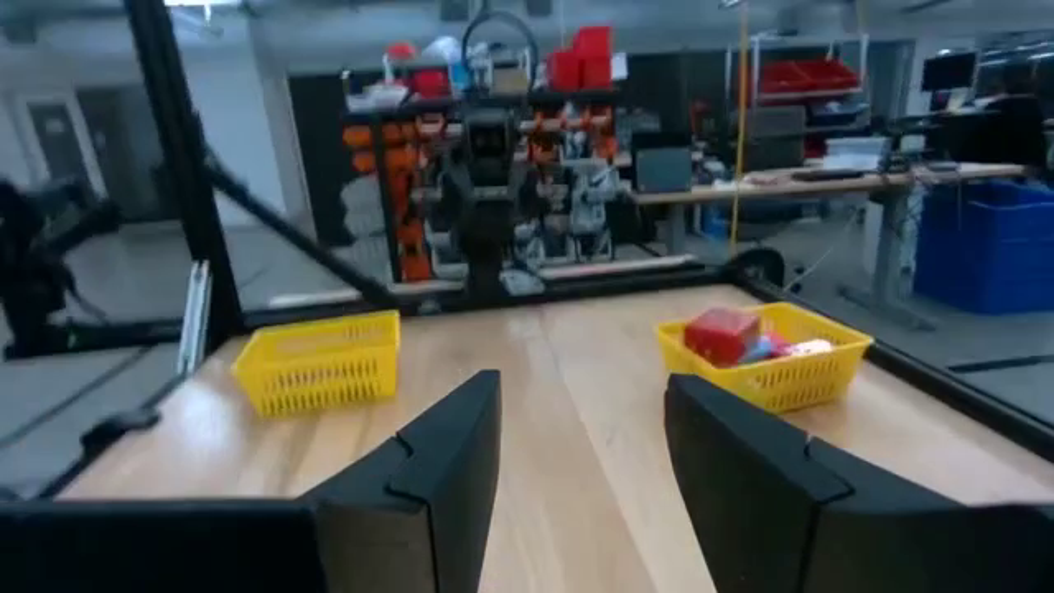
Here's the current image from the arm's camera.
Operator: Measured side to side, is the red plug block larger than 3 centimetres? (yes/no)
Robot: Yes
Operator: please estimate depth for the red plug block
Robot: 43.8 centimetres
